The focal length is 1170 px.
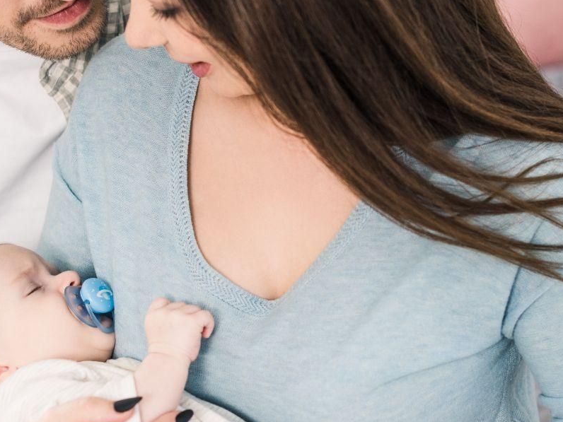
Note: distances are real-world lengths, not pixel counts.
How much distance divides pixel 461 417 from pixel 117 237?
396 mm

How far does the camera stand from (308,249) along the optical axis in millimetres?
1122

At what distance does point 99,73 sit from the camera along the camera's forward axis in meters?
1.28

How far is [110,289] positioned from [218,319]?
17 cm

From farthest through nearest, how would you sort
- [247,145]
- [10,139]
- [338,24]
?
[10,139] → [247,145] → [338,24]

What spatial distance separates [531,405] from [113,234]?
472 mm

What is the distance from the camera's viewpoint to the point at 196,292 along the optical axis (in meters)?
1.14

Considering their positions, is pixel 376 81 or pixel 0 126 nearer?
pixel 376 81

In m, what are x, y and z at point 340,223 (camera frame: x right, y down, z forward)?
(0.06, 0.01, 1.11)

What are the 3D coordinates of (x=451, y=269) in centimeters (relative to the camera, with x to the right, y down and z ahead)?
(15, 5, 104)

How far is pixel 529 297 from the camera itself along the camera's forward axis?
1024 mm

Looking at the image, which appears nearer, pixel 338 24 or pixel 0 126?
pixel 338 24

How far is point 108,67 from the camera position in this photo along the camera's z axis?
4.17ft

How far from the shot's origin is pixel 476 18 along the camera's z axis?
1.05 m

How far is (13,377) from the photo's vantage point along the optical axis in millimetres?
1205

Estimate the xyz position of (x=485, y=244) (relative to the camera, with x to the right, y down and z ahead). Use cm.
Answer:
(18, 3, 100)

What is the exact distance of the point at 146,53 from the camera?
1.26 m

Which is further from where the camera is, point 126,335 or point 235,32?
point 126,335

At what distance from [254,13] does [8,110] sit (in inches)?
24.5

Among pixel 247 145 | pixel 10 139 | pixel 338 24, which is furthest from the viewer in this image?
pixel 10 139

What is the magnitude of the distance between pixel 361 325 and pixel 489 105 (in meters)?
0.23

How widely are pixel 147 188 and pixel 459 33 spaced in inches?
14.1

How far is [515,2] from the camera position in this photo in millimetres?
2757
